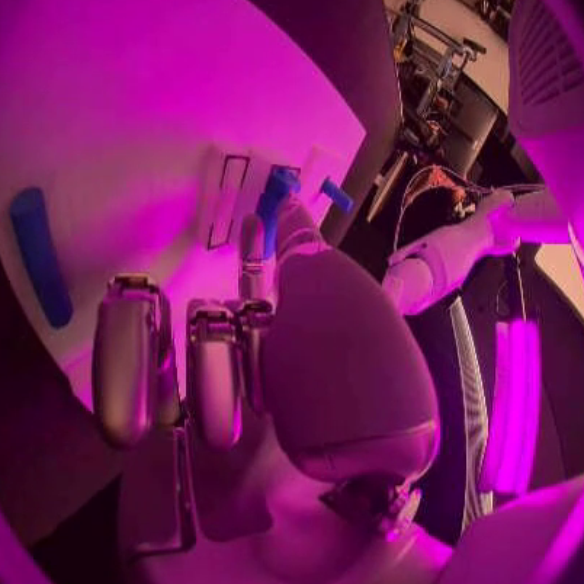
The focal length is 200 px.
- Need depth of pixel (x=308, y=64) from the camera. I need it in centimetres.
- Roughly 10.4 cm.
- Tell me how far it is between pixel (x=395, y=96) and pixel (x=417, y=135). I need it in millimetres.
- Roughly 265 mm.
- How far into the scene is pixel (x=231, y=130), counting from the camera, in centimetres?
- Roughly 9.5 cm.
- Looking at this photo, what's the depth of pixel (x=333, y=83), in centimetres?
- Roughly 13.7 cm.
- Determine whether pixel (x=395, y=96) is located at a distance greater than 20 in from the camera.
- No.
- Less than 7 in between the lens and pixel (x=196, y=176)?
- Yes.
